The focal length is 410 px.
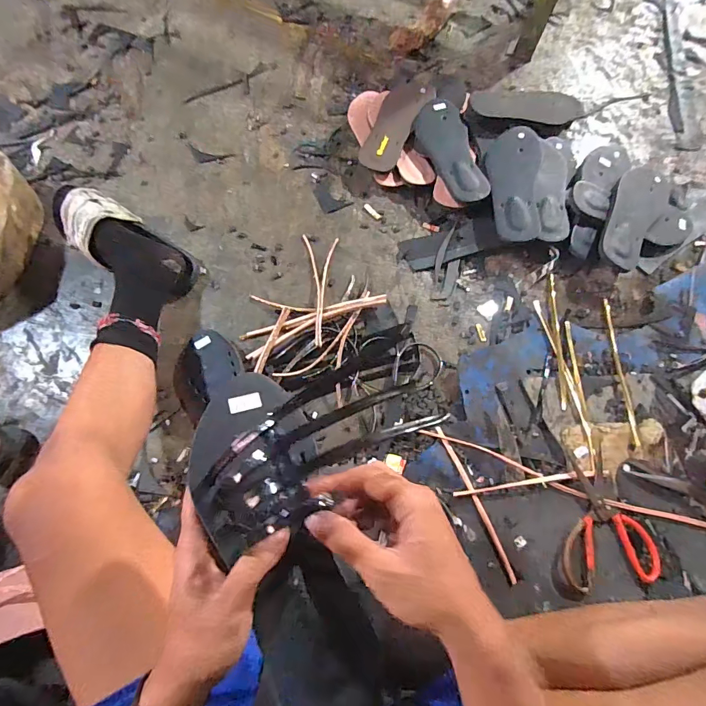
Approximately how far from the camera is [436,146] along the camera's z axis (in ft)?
2.586

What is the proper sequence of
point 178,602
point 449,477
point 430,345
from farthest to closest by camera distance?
point 430,345, point 449,477, point 178,602

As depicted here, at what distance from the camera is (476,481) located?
609 mm

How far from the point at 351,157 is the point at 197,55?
425 mm

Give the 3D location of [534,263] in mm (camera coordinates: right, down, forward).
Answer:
(327, -161, 742)

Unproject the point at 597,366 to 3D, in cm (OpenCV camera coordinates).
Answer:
(40.5, 2.3, 68.3)

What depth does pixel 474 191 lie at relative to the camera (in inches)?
29.90

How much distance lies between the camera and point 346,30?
0.938m

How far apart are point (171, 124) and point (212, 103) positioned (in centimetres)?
9.5

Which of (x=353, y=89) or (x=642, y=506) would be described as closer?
(x=642, y=506)

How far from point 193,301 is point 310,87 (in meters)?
0.552

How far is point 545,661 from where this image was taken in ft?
1.174

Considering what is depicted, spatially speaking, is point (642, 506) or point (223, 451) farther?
point (642, 506)

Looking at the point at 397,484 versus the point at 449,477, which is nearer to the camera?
the point at 397,484

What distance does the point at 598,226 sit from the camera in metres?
0.736

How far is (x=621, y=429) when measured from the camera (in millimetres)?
636

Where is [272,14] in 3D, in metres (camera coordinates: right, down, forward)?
(-0.186, -0.779, 0.946)

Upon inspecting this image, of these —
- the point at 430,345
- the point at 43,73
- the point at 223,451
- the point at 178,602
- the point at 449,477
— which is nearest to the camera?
the point at 178,602

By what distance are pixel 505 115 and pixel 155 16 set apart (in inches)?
31.35

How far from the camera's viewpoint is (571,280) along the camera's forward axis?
2.424 feet

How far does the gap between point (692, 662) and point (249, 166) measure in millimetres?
901

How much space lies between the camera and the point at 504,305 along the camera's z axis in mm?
719

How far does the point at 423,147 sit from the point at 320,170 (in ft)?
0.668
